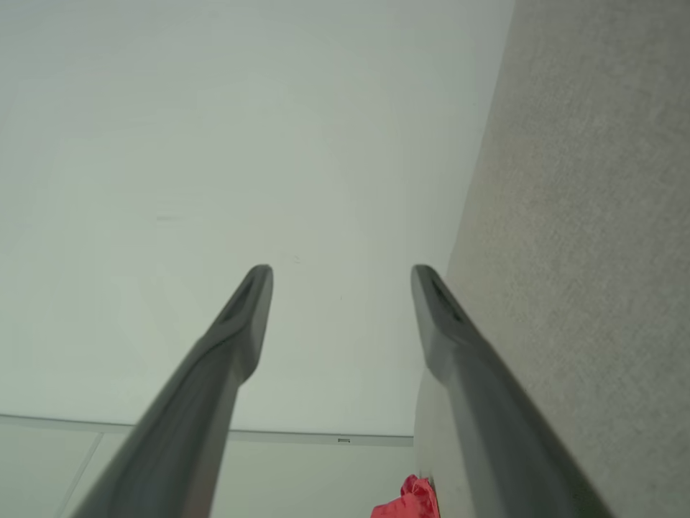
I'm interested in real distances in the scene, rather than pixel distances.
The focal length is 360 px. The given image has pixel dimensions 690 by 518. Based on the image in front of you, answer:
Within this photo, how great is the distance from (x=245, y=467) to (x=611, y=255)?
117.0cm

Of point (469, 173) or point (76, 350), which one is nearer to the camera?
point (469, 173)

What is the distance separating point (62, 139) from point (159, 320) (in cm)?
44.1

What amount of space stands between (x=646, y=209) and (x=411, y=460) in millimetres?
1131

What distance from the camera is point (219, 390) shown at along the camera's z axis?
0.234 feet

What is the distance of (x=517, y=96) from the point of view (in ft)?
0.94

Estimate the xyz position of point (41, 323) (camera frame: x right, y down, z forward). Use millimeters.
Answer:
(-779, 165, 864)

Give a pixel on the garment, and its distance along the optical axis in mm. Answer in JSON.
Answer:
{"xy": [409, 499], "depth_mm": 512}

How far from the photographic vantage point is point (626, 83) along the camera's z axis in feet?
0.56

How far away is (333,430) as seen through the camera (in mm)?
1132

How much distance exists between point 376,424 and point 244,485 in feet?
1.41

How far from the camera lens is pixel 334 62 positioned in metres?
0.50

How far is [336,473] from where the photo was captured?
3.460 feet

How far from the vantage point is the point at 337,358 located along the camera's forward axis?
906 millimetres

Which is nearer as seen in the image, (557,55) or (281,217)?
(557,55)

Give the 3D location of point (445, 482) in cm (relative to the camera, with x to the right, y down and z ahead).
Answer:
(12.8, 28.7, 45.0)

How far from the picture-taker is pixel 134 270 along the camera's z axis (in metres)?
0.75

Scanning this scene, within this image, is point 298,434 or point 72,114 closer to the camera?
point 72,114
